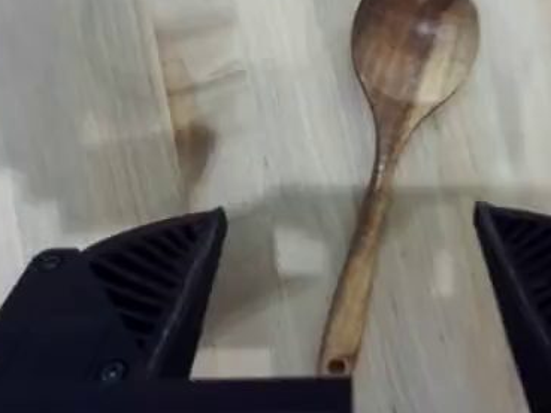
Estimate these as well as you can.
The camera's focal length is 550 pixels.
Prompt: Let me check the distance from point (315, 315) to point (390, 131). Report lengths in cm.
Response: 11.0

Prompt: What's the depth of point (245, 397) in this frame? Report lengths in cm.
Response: 11.3

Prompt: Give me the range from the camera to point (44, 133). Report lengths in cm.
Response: 31.9

